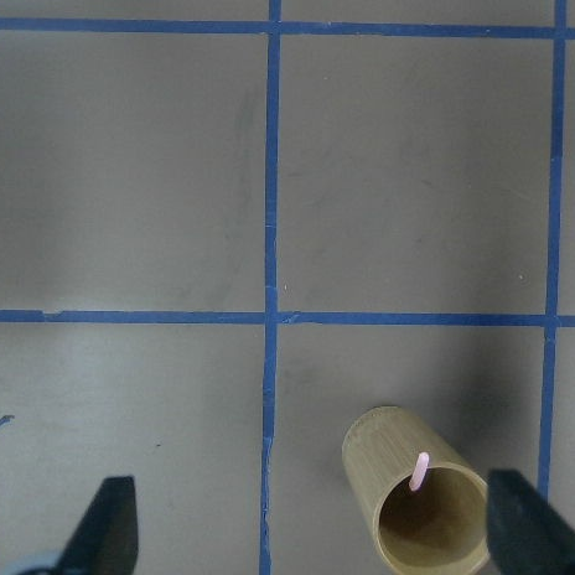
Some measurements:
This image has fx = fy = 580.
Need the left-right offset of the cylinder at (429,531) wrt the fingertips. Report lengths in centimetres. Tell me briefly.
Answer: Should be 11.0 centimetres right.
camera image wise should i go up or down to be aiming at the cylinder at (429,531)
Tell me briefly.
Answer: Looks like down.
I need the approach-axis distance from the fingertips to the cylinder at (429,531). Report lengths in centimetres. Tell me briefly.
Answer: About 25.5 centimetres.
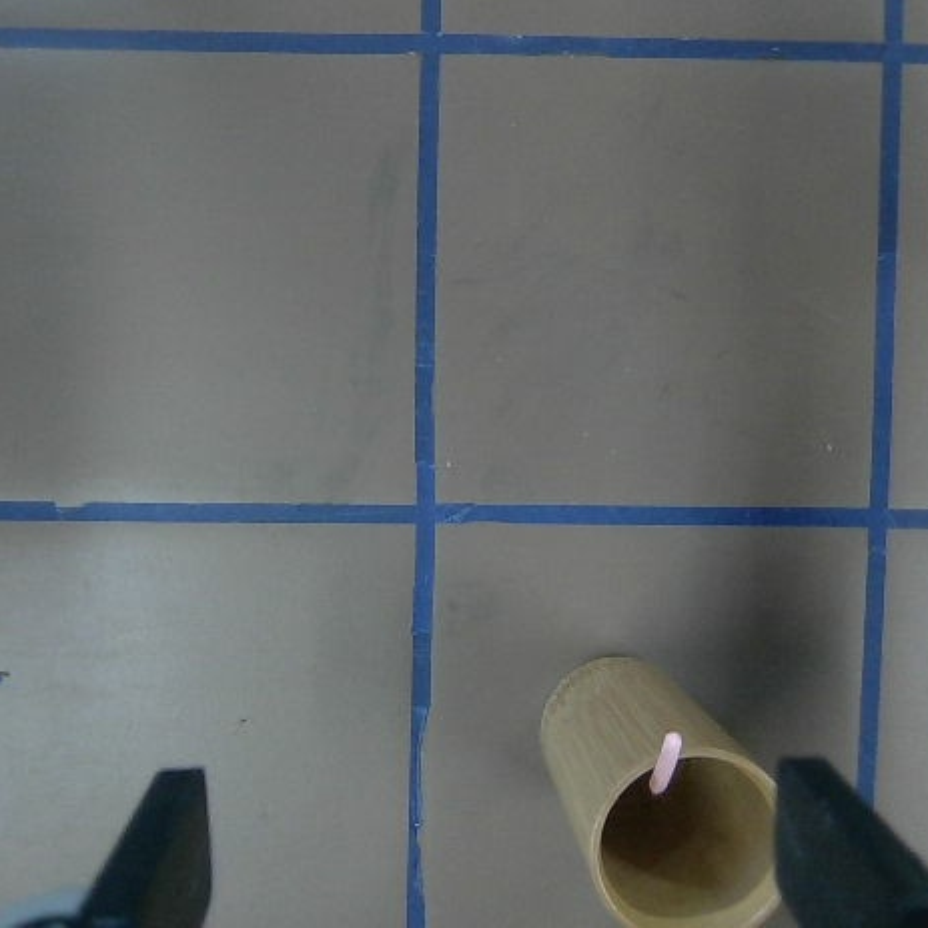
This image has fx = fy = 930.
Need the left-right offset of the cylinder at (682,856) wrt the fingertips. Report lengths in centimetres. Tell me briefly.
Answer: Should be 11.0 centimetres right.
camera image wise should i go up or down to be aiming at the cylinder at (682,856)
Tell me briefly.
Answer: Looks like down.
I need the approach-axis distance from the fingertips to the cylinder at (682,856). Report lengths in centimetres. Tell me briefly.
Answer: About 25.5 centimetres.
